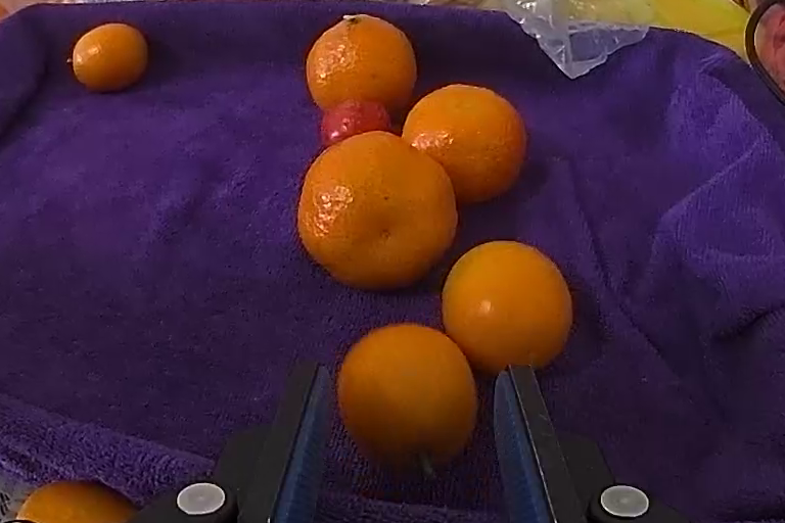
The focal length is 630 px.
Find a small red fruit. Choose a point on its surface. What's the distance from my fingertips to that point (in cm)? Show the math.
Where the fingertips would meet: pixel (417, 396), depth: about 12.9 cm
Small red fruit: pixel (352, 113), depth: about 21.4 cm
Forward = object depth - fingertip depth = 21.4 - 12.9 = 8.5 cm
Right of the fingertips: about -2.2 cm
Down from the fingertips: about -7.4 cm
Total distance = sqrt(forward^2 + right^2 + down^2) = sqrt(8.5^2 + (-2.2)^2 + (-7.4)^2) = 11.5 cm
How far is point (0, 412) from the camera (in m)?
0.11
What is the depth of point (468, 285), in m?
0.15
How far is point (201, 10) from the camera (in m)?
0.26
